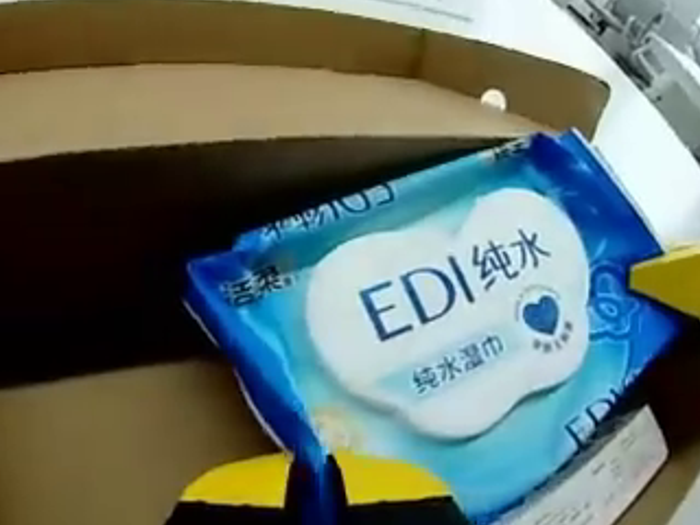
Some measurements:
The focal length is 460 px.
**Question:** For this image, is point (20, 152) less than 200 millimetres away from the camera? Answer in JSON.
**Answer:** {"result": true}

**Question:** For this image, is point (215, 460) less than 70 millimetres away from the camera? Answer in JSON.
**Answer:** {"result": false}

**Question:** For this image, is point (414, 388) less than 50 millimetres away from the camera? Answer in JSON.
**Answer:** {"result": false}

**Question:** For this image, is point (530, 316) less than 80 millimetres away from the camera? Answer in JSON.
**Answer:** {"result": false}

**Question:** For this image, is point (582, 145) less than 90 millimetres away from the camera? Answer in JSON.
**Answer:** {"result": false}

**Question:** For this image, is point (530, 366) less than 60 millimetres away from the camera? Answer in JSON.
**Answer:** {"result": false}

